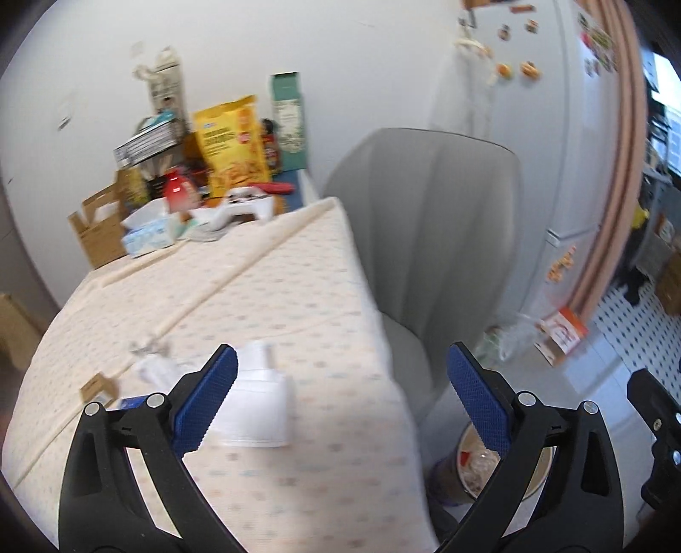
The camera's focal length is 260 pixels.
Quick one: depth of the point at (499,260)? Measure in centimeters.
Roughly 34.5 centimeters
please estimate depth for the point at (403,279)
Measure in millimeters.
Roughly 617 millimeters
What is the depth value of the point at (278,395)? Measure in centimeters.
Roughly 20.3 centimeters
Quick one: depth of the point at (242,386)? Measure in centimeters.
Roughly 20.8 centimeters
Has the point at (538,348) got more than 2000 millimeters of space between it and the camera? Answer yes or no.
No
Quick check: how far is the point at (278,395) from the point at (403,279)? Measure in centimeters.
Roughly 47.0 centimeters
